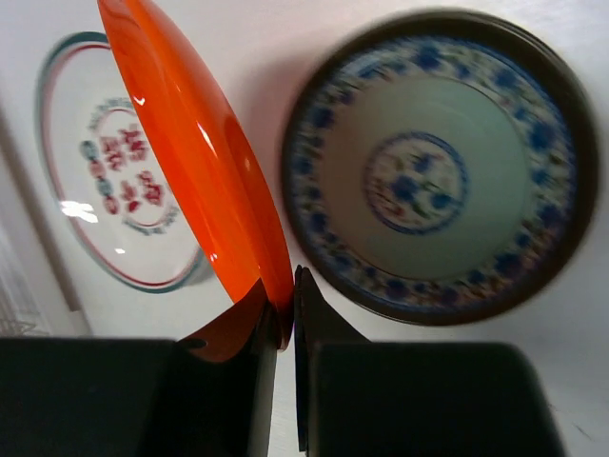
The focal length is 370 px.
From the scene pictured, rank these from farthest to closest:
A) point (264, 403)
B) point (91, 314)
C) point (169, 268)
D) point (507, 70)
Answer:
point (91, 314) > point (169, 268) > point (507, 70) > point (264, 403)

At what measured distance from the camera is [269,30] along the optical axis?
8.42 inches

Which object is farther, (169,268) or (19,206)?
(19,206)

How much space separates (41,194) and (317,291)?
0.432 meters

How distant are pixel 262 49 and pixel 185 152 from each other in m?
0.082

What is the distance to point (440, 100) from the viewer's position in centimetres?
17.3

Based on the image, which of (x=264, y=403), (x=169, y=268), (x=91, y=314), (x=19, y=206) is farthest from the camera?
(x=91, y=314)

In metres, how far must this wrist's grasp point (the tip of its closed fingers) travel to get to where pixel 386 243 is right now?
0.081

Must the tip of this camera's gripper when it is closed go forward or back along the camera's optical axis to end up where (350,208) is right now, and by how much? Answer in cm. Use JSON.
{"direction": "forward", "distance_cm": 6.4}

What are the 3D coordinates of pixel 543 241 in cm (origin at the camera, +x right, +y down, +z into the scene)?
(10.7, 0.3, 16.5)

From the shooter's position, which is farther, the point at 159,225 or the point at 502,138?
the point at 159,225

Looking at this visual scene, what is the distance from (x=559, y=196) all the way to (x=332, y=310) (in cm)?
12.4

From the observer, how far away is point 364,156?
200 millimetres

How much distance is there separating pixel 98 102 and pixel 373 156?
23.0 centimetres

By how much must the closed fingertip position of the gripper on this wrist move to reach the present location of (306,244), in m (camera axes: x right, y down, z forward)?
(0.008, -0.011, 0.075)

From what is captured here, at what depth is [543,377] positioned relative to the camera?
0.200 metres

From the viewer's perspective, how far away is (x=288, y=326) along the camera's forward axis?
0.398 ft

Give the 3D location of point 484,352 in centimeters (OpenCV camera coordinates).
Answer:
(1.6, 1.1, 3.3)

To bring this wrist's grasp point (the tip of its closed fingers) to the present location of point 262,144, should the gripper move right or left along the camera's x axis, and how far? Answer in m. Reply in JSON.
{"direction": "left", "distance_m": 0.021}

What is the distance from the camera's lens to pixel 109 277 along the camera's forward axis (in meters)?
0.399

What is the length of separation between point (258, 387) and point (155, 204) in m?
0.255

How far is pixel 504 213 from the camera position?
0.570 feet

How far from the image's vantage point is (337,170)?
20.9 cm

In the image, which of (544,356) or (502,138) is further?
(544,356)

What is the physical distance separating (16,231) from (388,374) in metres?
0.492

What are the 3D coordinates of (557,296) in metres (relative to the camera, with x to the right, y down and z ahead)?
(0.125, 0.031, 0.183)

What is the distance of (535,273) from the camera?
6.66 inches
